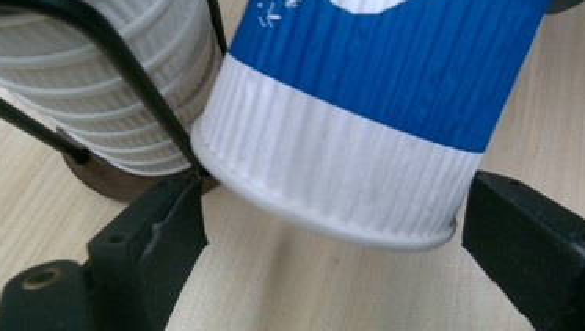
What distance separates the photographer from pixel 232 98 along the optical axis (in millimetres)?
75

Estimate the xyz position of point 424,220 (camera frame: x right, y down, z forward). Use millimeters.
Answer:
(30, 13, 77)

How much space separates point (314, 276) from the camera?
0.173m

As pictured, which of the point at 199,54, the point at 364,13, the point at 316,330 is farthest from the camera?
the point at 316,330

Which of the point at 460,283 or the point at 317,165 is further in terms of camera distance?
the point at 460,283

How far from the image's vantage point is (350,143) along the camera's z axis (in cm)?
6.9

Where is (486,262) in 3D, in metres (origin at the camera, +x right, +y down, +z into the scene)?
(0.045, 0.022, 0.077)

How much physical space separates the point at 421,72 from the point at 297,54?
24mm

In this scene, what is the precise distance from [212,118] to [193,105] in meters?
0.066

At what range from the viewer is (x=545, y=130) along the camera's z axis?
0.207 meters

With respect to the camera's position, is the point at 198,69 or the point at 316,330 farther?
the point at 316,330

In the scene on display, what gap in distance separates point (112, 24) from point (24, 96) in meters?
0.052

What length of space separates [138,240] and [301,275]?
12.3cm

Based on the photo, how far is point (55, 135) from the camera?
0.160 meters

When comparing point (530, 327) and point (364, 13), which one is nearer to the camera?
point (364, 13)

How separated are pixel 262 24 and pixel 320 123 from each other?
2.3 cm

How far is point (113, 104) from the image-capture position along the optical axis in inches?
4.54

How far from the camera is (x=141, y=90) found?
104 millimetres

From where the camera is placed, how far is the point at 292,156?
71 millimetres

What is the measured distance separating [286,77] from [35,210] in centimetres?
18.2

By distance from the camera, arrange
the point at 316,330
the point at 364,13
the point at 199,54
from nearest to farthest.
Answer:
the point at 364,13 < the point at 199,54 < the point at 316,330

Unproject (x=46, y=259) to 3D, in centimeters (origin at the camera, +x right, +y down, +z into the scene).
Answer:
(-12.4, 4.8, 17.3)

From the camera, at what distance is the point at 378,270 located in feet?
0.572
